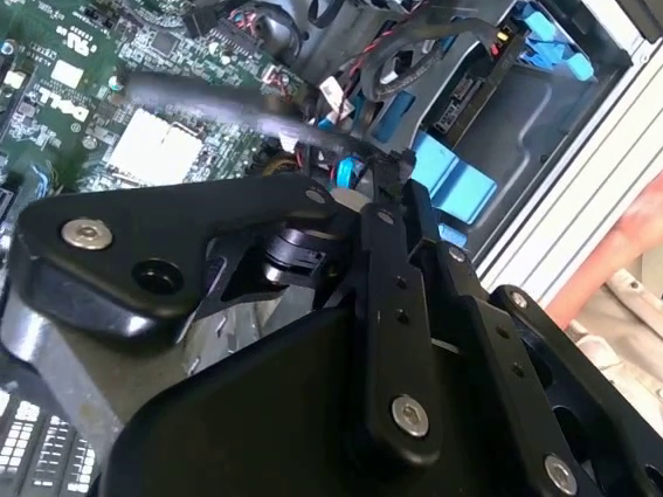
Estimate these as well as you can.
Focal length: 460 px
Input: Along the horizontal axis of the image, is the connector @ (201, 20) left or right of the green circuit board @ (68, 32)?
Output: right
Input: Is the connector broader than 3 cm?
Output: no
